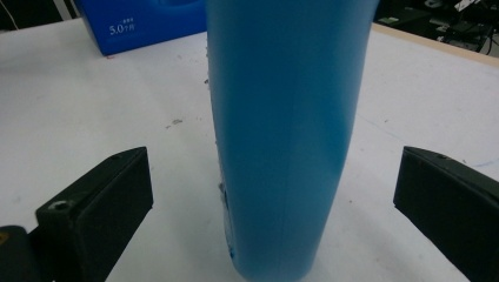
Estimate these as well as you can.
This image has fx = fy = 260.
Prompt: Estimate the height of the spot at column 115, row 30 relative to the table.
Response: 3.0 cm

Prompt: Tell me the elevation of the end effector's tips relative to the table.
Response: 6.1 cm

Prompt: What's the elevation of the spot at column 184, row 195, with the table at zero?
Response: 0.0 cm

